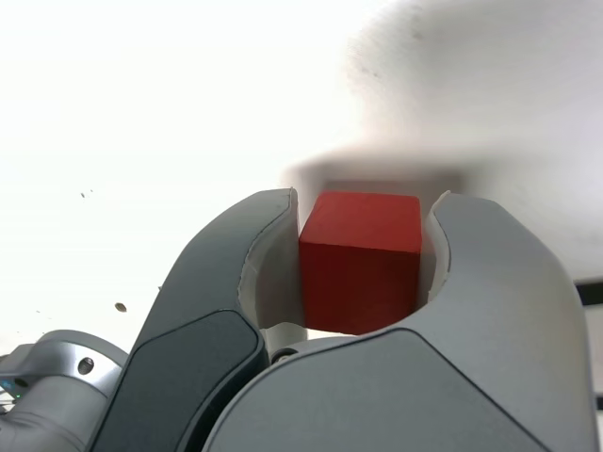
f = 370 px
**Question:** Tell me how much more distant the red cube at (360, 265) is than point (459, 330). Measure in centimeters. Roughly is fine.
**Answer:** That's about 6 centimeters.

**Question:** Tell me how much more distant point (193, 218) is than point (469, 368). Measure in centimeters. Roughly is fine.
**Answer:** That's about 14 centimeters.

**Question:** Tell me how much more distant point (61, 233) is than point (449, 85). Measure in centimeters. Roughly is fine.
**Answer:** That's about 8 centimeters.

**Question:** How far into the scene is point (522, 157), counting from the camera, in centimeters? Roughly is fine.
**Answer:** Looks like 15 centimeters.

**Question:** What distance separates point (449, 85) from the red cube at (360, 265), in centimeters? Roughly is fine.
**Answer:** About 8 centimeters, straight-line.

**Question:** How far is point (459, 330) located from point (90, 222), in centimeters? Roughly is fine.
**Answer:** About 22 centimeters.

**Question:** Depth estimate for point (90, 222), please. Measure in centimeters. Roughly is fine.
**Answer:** I'd say 22 centimeters.

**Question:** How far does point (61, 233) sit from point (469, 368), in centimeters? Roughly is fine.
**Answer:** It comes to 24 centimeters.

